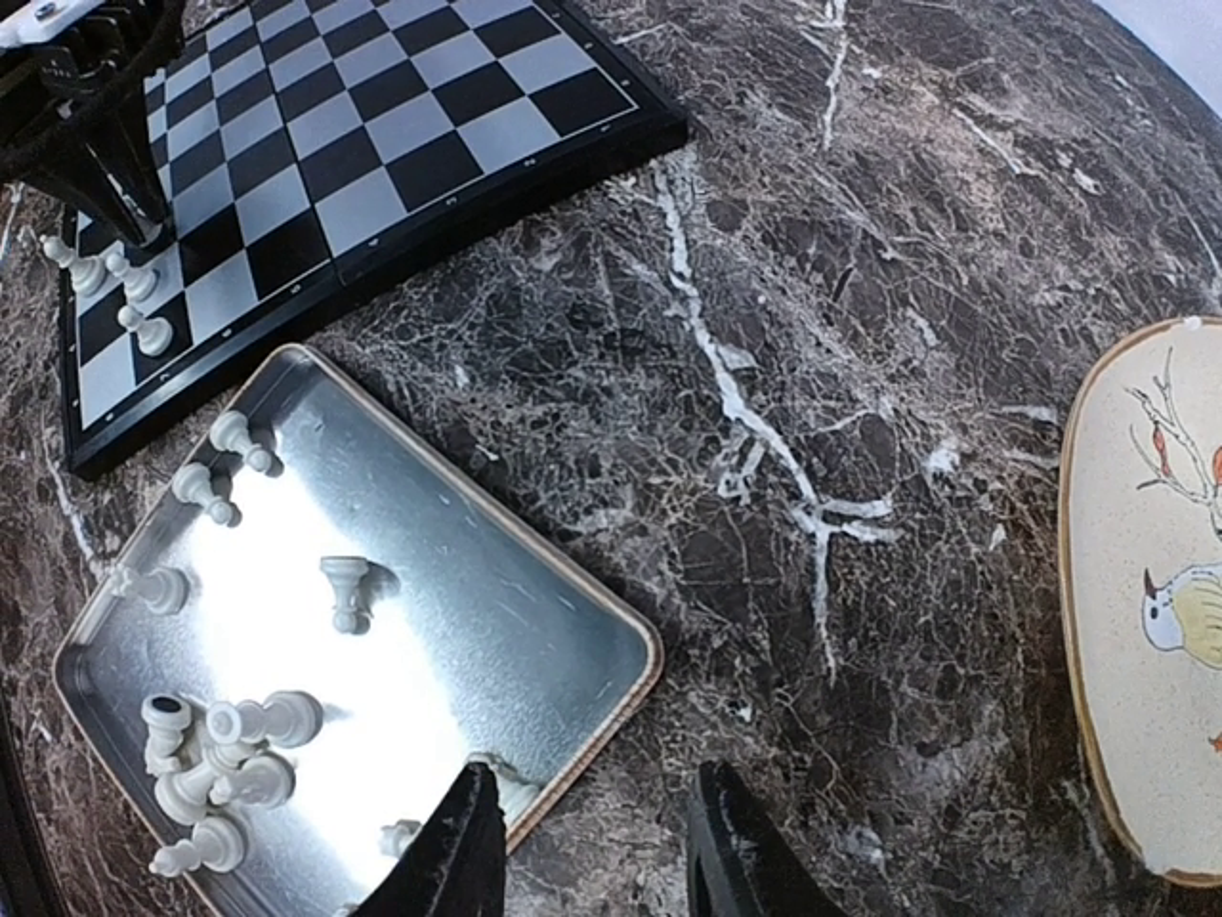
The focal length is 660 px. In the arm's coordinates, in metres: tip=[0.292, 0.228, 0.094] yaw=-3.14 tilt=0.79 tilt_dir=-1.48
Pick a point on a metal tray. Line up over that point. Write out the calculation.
Metal tray: at (499, 650)
Spot straight below the gripper: (623, 742)
Gap right in the image ≈ -0.036 m
Gap up in the image ≈ 0.026 m
Image right, in the arm's axes = (cos(yaw), sin(yaw)) = (cos(-3.14), sin(-3.14)) = (-1.000, -0.002)
Image up, in the arm's axes = (-sin(yaw), cos(yaw)) = (0.002, -1.000)
Move = gap right · image right + gap up · image up = -0.036 · (-1.000, -0.002) + 0.026 · (0.002, -1.000) = (0.036, -0.026) m
Goal = tip + move = (0.292, 0.228) + (0.036, -0.026) = (0.328, 0.202) m
Distance to move = √(0.036² + (-0.026)²) = 0.044 m
Lined up before moving (within 0.02 m)? 0.044 ≥ 0.02, so no
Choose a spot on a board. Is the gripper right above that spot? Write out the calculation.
Board: at (340, 142)
Spot straight below the gripper: (623, 742)
Gap right in the image ≈ -0.112 m
Gap up in the image ≈ 0.221 m
Image right, in the arm's axes = (cos(yaw), sin(yaw)) = (cos(-3.14), sin(-3.14)) = (-1.000, -0.002)
Image up, in the arm's axes = (-sin(yaw), cos(yaw)) = (0.002, -1.000)
Move = gap right · image right + gap up · image up = -0.112 · (-1.000, -0.002) + 0.221 · (0.002, -1.000) = (0.112, -0.221) m
Goal = tip + move = (0.292, 0.228) + (0.112, -0.221) = (0.404, 0.007) m
Distance to move = √(0.112² + (-0.221)²) = 0.248 m
Lined up (within 0.02 m)? 0.248 ≥ 0.02, so no
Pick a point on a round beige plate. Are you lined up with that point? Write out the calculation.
Round beige plate: at (1142, 438)
Spot straight below the gripper: (623, 742)
Gap right in the image ≈ 0.180 m
Gap up in the image ≈ 0.080 m
Image right, in the arm's axes = (cos(yaw), sin(yaw)) = (cos(-3.14), sin(-3.14)) = (-1.000, -0.002)
Image up, in the arm's axes = (-sin(yaw), cos(yaw)) = (0.002, -1.000)
Move = gap right · image right + gap up · image up = 0.180 · (-1.000, -0.002) + 0.080 · (0.002, -1.000) = (-0.180, -0.080) m
Goal = tip + move = (0.292, 0.228) + (-0.180, -0.080) = (0.112, 0.148) m
Distance to move = √((-0.180)² + (-0.080)²) = 0.197 m
Lined up (within 0.02 m)? 0.197 ≥ 0.02, so no
